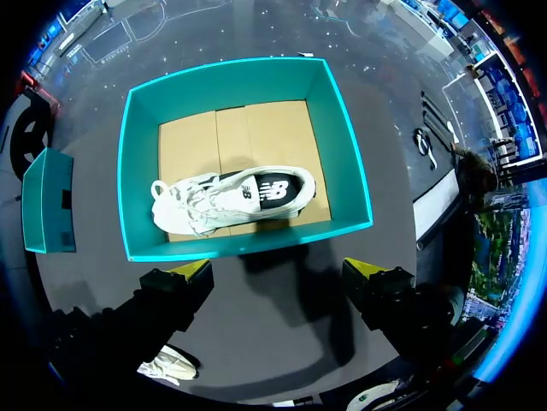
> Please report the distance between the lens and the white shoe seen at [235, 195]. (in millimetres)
261 millimetres
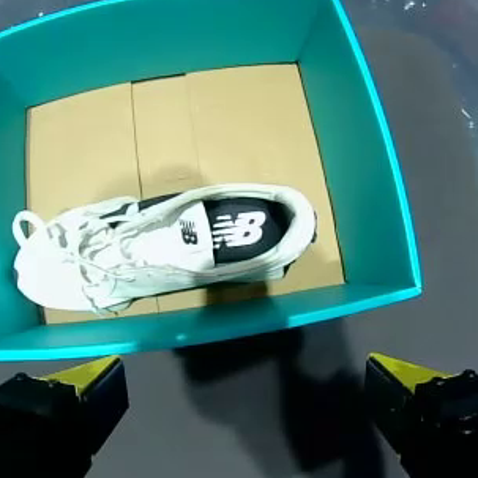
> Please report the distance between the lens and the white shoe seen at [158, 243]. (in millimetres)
261 millimetres
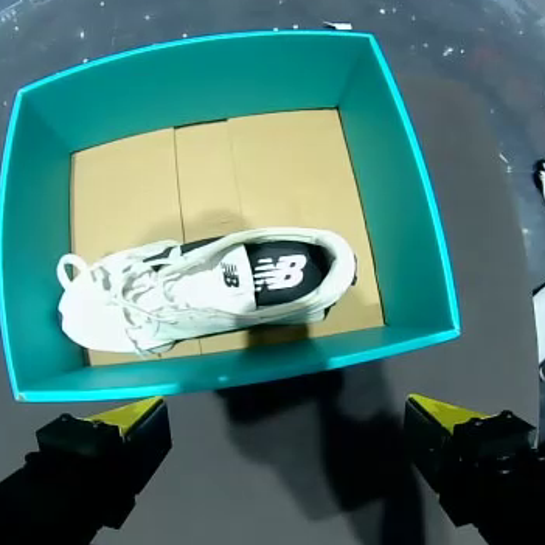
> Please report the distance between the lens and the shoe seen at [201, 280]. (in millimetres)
262 millimetres
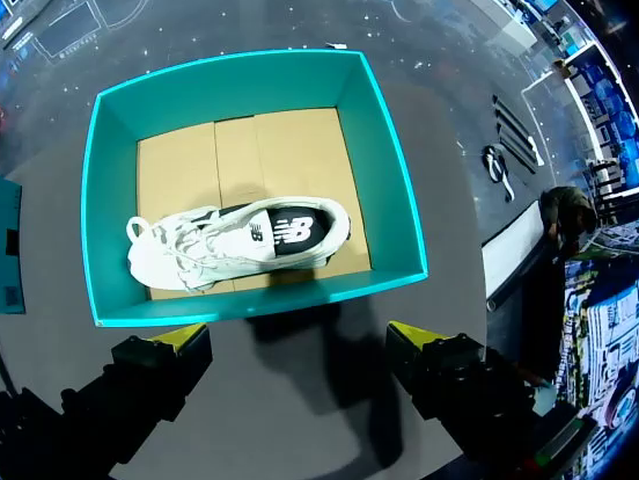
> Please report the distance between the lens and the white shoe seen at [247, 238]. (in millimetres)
259 millimetres
